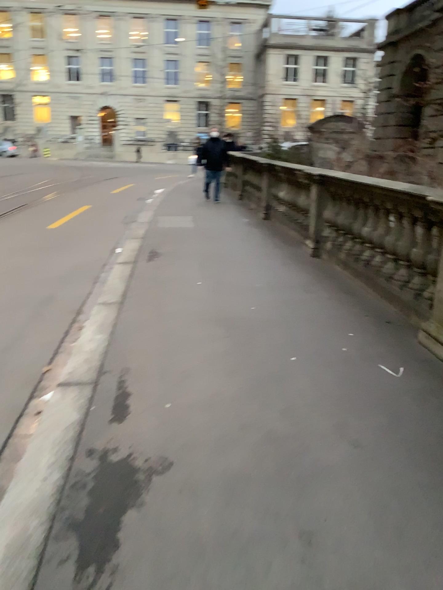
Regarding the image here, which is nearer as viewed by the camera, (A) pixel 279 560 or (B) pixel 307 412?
(A) pixel 279 560

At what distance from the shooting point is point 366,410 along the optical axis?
106 inches

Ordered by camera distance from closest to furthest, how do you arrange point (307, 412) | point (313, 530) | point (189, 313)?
point (313, 530) → point (307, 412) → point (189, 313)

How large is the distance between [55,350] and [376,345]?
238 centimetres

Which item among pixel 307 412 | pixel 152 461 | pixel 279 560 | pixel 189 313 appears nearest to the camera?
pixel 279 560

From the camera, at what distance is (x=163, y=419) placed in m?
2.63

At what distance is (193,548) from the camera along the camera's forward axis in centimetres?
179

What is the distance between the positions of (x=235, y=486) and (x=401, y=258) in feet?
9.55

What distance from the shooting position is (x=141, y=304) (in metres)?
4.39

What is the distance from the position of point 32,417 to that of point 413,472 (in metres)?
2.02

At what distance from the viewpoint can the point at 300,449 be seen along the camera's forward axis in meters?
2.36

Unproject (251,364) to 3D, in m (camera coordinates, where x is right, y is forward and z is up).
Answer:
(0.21, 3.27, -0.51)

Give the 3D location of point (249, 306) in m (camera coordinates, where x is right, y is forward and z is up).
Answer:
(0.25, 4.32, -0.16)

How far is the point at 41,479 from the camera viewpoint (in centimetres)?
218

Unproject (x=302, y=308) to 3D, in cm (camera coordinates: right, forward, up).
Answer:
(71, 424, -18)

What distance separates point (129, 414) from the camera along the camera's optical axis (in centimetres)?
267

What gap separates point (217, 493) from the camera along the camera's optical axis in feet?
6.83

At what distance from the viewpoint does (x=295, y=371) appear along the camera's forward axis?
10.4 ft

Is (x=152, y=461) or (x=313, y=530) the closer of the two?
(x=313, y=530)

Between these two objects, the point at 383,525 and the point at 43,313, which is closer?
the point at 383,525

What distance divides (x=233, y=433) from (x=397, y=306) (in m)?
2.27

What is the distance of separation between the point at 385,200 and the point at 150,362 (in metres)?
2.59

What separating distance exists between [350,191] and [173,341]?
2496 millimetres
